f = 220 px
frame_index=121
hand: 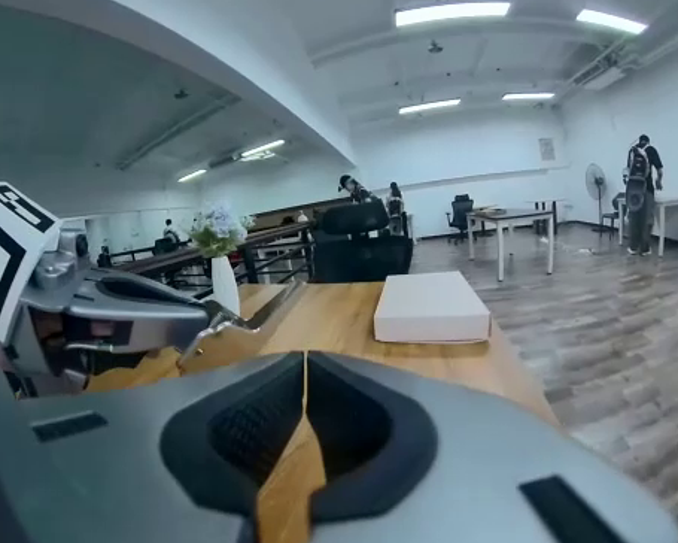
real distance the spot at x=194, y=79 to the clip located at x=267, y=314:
3.90 m
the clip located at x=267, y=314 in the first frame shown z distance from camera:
0.18 m
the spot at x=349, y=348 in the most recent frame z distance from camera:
0.50 m
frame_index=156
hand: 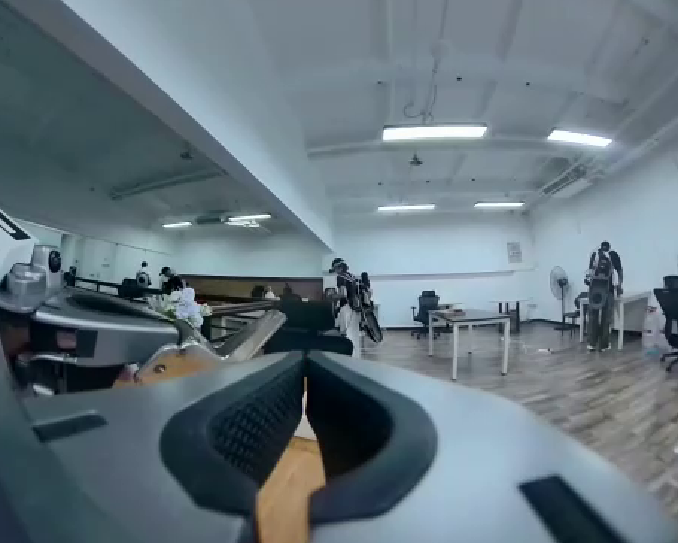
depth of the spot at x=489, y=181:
4.57 m
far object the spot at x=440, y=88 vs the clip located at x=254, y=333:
The spot at x=440, y=88
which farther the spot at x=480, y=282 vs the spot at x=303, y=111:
The spot at x=480, y=282
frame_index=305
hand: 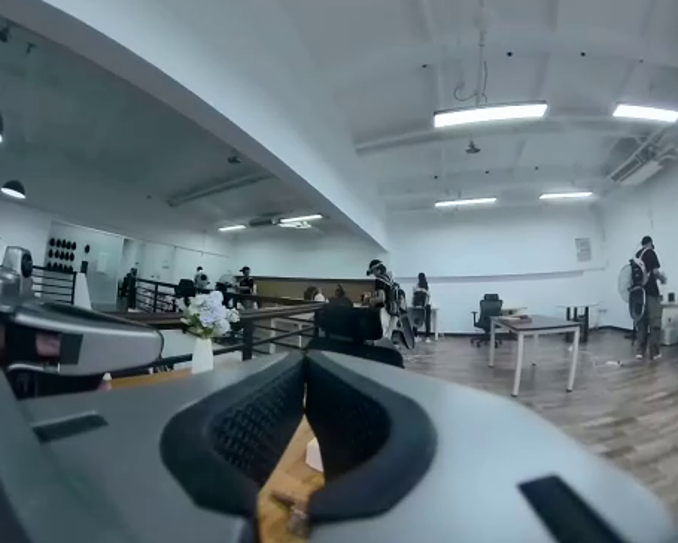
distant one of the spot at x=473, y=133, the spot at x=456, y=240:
The spot at x=456, y=240
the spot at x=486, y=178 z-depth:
4.14 m
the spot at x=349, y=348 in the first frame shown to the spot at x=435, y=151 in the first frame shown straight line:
5.75 m
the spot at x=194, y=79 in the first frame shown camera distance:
2.12 m
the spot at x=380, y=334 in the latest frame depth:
1.04 m
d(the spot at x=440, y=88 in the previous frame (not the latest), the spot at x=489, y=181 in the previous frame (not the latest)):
3.09 m
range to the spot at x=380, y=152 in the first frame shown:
5.08 m
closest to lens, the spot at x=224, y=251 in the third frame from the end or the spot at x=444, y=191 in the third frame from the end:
The spot at x=224, y=251 in the third frame from the end
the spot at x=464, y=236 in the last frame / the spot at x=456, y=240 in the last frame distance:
0.21 m
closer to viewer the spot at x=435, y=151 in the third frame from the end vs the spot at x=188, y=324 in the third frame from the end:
The spot at x=188, y=324 in the third frame from the end
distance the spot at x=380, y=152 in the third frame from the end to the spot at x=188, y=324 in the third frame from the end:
5.86 m
